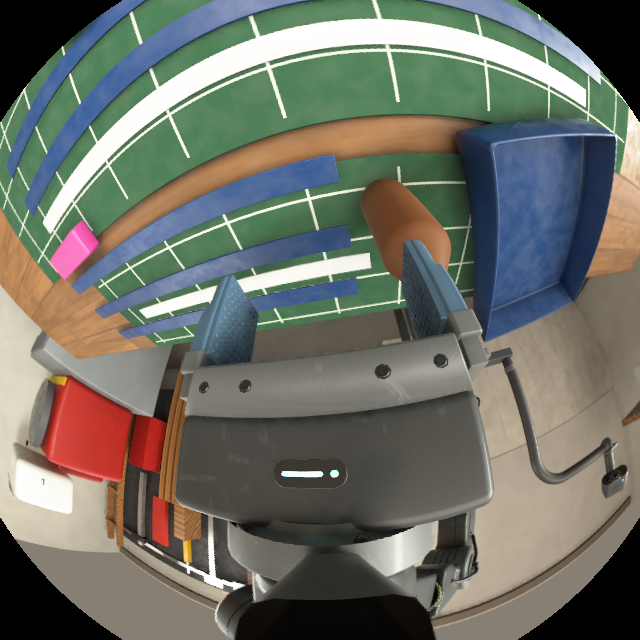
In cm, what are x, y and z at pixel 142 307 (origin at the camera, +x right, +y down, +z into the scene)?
(-47.7, -3.4, 47.8)

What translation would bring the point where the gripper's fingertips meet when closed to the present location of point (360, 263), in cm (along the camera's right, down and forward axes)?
(7.4, -8.2, 27.7)

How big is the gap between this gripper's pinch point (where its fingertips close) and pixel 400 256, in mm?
111

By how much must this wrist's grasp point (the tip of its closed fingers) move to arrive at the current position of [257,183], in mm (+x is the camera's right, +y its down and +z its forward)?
(-91, -175, 148)

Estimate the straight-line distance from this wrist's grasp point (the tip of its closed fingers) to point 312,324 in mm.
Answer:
1686

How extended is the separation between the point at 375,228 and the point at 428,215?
0.064 metres

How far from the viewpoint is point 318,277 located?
0.436 metres

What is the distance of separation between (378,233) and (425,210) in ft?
0.198

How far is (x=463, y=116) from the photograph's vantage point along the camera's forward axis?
18.1 centimetres

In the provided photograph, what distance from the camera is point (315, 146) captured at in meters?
0.251

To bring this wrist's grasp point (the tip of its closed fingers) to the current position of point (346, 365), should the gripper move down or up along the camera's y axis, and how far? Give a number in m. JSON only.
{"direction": "down", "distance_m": 0.036}

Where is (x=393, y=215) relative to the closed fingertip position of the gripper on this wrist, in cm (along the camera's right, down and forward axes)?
(7.6, -8.7, 8.2)

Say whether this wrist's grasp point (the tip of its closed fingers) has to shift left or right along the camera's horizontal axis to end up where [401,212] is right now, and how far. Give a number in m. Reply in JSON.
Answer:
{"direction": "right", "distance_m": 0.084}

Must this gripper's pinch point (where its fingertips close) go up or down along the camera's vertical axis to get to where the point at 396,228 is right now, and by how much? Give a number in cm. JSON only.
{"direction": "up", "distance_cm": 6.7}

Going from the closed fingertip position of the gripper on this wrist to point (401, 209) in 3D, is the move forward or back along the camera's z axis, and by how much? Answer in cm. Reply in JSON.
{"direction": "forward", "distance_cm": 8.0}

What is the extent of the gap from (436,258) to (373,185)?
16.3cm

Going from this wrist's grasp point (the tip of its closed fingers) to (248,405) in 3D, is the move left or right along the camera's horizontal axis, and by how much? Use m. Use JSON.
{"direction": "left", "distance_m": 0.023}

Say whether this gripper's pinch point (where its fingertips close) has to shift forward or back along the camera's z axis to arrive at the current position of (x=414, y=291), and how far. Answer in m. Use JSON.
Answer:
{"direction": "back", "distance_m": 0.026}

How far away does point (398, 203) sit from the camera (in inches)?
8.61

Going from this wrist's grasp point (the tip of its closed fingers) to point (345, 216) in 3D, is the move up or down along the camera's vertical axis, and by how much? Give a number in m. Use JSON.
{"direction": "up", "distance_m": 0.142}
